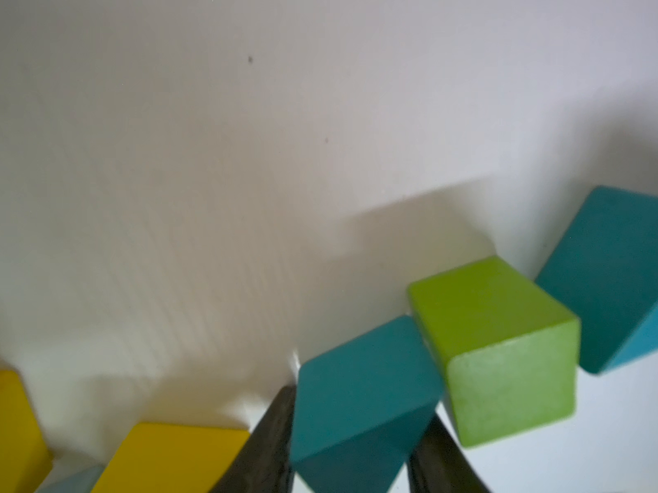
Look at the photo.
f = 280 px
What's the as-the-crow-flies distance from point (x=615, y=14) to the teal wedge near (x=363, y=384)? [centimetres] 10.2 cm
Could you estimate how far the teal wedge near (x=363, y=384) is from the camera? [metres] 0.073 m
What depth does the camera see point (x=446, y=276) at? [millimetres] 80 mm
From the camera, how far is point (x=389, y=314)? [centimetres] 8.9 cm
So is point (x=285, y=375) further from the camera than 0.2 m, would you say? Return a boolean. false
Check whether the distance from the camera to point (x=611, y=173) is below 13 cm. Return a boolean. true
